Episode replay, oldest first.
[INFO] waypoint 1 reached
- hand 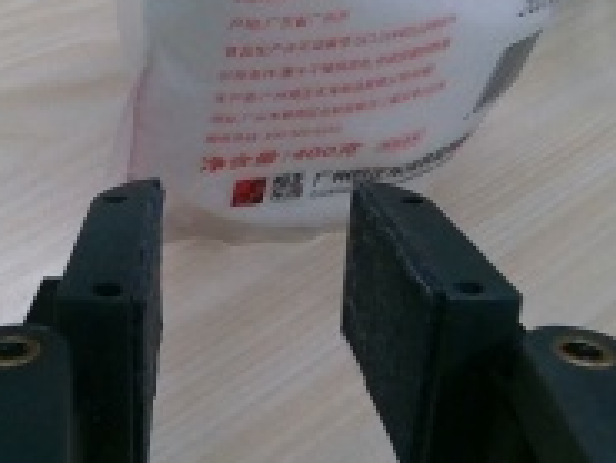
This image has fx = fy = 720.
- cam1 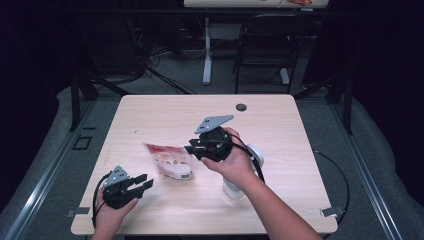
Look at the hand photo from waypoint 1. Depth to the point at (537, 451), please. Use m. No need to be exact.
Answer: ~0.07 meters
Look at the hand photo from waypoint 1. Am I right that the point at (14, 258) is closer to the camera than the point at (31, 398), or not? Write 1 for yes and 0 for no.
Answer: 0
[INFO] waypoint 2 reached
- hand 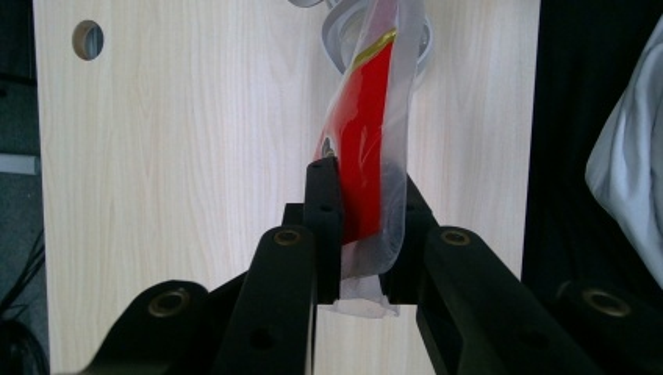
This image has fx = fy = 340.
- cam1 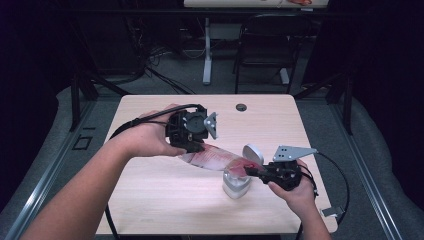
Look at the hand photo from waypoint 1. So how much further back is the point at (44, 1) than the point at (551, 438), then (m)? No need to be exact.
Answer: ~0.16 meters
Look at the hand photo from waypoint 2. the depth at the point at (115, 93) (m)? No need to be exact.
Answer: ~0.42 meters
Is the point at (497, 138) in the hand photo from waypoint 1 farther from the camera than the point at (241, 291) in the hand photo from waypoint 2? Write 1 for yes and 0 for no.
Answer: 1
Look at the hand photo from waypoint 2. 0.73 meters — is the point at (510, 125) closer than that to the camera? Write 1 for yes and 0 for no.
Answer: 1
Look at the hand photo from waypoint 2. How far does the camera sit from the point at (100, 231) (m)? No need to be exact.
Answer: ~0.44 meters
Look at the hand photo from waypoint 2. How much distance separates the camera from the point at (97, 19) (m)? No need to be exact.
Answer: ~0.42 meters
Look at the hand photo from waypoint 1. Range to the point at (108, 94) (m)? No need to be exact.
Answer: ~0.21 meters
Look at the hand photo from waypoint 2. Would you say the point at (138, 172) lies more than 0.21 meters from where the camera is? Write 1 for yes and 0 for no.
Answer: 1
